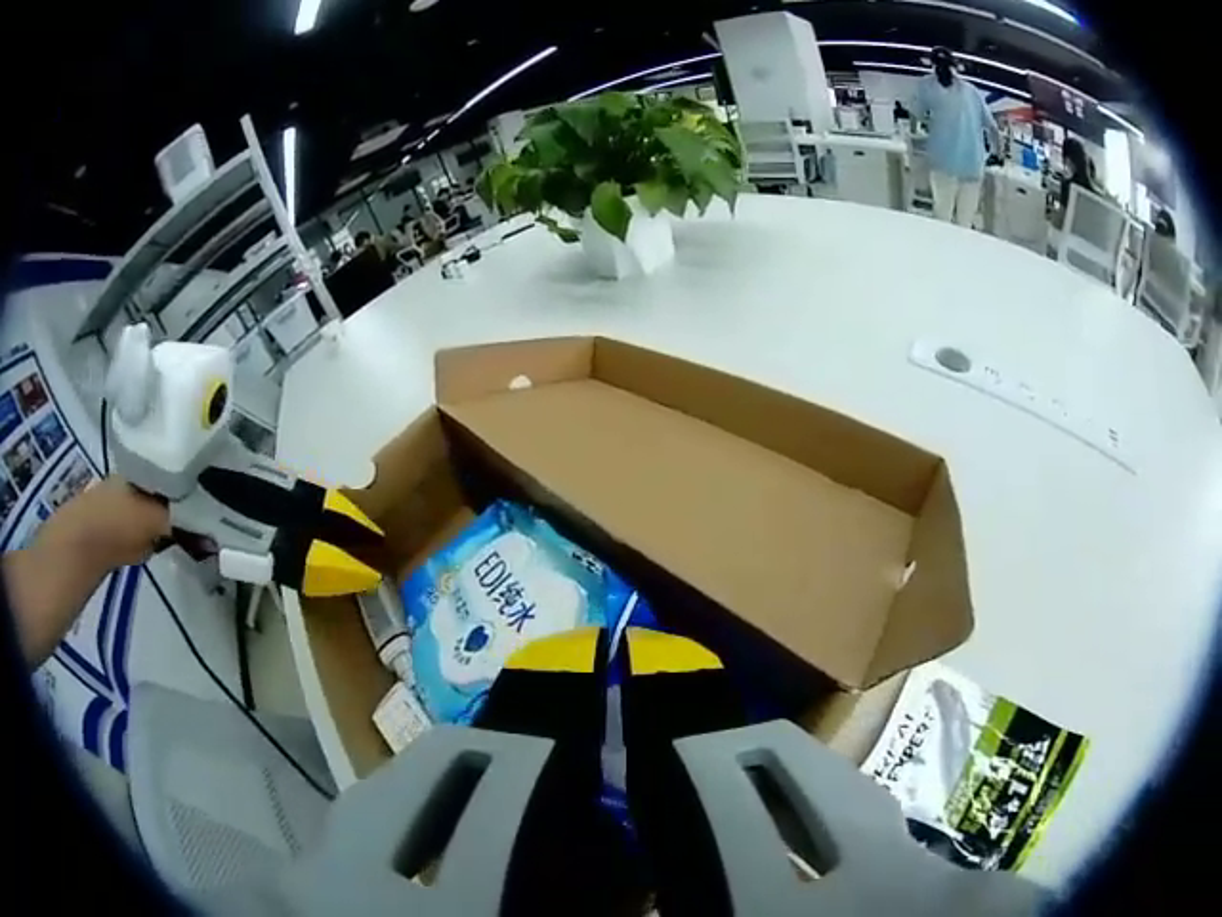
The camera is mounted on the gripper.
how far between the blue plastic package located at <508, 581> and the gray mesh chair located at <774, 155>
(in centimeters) 327.5 centimetres
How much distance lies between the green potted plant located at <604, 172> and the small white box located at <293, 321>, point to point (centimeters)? 202.0 centimetres
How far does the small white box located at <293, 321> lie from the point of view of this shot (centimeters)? 152.7 centimetres
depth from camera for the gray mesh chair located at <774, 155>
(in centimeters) 220.8 centimetres
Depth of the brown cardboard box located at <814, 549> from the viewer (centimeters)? 15.5 centimetres
